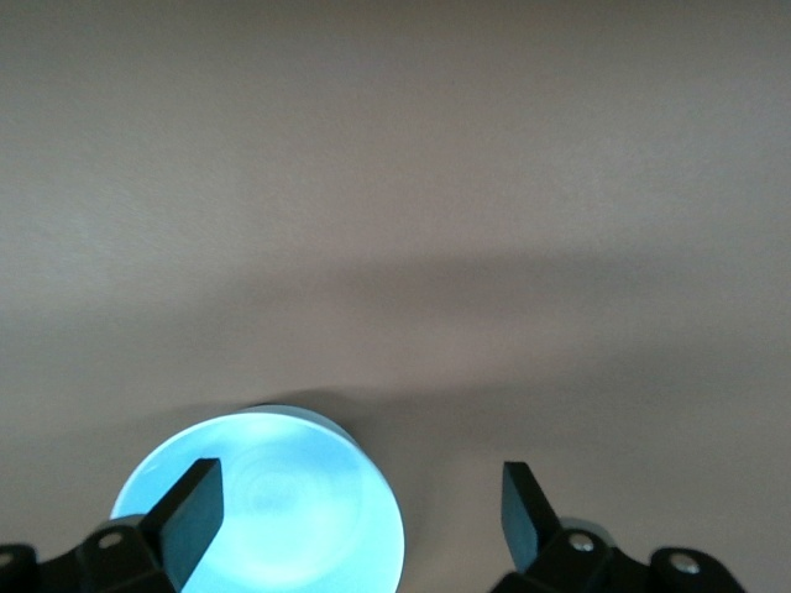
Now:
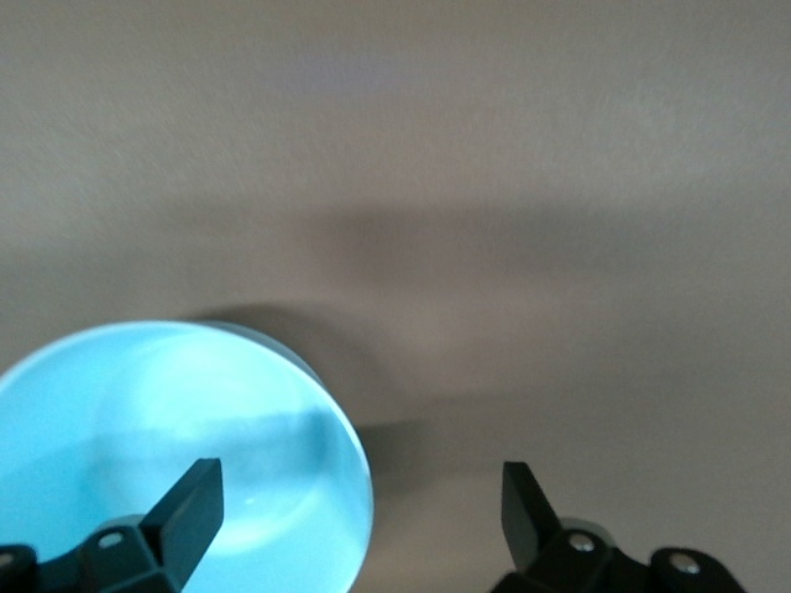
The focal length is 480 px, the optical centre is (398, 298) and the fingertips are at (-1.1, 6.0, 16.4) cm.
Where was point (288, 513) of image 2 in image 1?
[337, 551]
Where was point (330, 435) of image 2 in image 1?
[367, 488]
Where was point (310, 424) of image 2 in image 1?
[352, 481]
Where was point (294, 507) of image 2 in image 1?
[341, 546]
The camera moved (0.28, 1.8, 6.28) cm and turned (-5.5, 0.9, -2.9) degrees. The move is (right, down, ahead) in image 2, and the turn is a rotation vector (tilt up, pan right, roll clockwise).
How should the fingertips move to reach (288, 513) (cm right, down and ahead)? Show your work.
Same point in image 1: (337, 551)
Lens distortion: small
Without the rotation = (337, 551) rotated by (5.5, -0.9, 2.9) degrees = (321, 492)
Shift in x = 321 - 288 = 33 px
Pixels from centre = 321 - 398 = -77 px
Depth = (focal length · move right - pixels from centre · move ahead) / shift = (480 · 0.28 - (-77) · 6.28) / 33 = (134.4 - (-483.56)) / 33 = 617.96 / 33 = 18.7 cm
Right of the camera = (x - centre x) · depth / focal length = (288 - 398) · 18.7 / 480 = -4.3 cm
Down from the camera = (y - centre y) · depth / focal length = (513 - 298) · 18.7 / 480 = 8.4 cm
From the fingertips = (right, down, depth) - fingertips = (-4.3, 8.4, 18.7) - (-1.1, 6.0, 16.4) = (-3.2, 2.4, 2.3) cm
If I closed now, would that point be between the fingertips? no
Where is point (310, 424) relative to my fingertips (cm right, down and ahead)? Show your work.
Same point in image 1: (352, 481)
Lens distortion: small
Without the rotation = (352, 481) rotated by (5.5, -0.9, 2.9) degrees = (338, 428)
Shift in x = 338 - 310 = 28 px
Pixels from centre = 338 - 398 = -60 px
Depth = (focal length · move right - pixels from centre · move ahead) / shift = (480 · 0.28 - (-60) · 6.28) / 28 = (134.4 - (-376.8)) / 28 = 511.2 / 28 = 18.3 cm
Right of the camera = (x - centre x) · depth / focal length = (310 - 398) · 18.3 / 480 = -3.4 cm
Down from the camera = (y - centre y) · depth / focal length = (424 - 298) · 18.3 / 480 = 4.8 cm
From the fingertips = (right, down, depth) - fingertips = (-3.4, 4.8, 18.3) - (-1.1, 6.0, 16.4) = (-2.3, -1.2, 1.9) cm
If I closed now, would that point be between the fingertips? no
